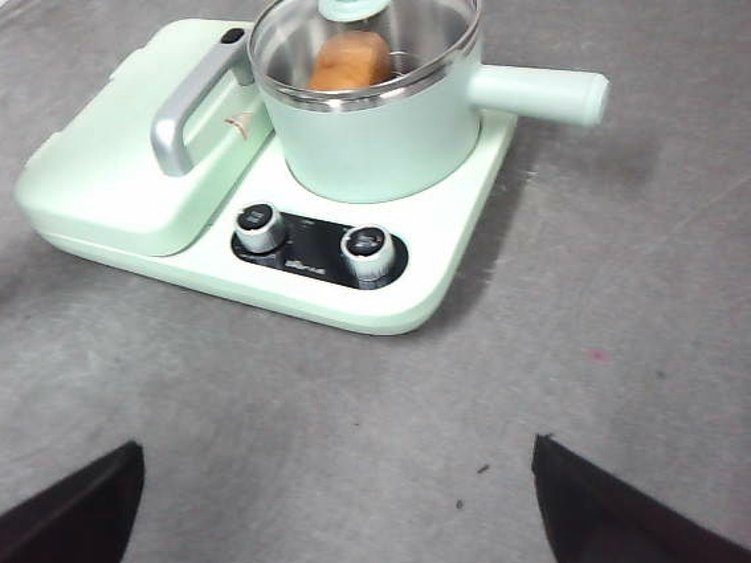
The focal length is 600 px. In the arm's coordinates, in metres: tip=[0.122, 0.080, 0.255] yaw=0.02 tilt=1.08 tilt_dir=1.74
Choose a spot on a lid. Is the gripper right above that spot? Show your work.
Lid: pixel (288, 56)
Where the gripper would land: below the image
Error right in the image ≈ -0.061 m
Error up in the image ≈ 0.356 m
Image right, in the arm's axes = (cos(yaw), sin(yaw)) = (cos(0.02), sin(0.02)) = (1.000, 0.020)
Image up, in the arm's axes = (-sin(yaw), cos(yaw)) = (-0.020, 1.000)
Move = error right · image right + error up · image up = -0.061 · (1.000, 0.020) + 0.356 · (-0.020, 1.000) = (-0.068, 0.355) m
New position = tip + move = (0.122, 0.080) + (-0.068, 0.355) = (0.054, 0.435) m
Distance to move = √((-0.068)² + 0.355²) = 0.361 m
Lined up (within 0.02 m)? 0.361 ≥ 0.02, so no
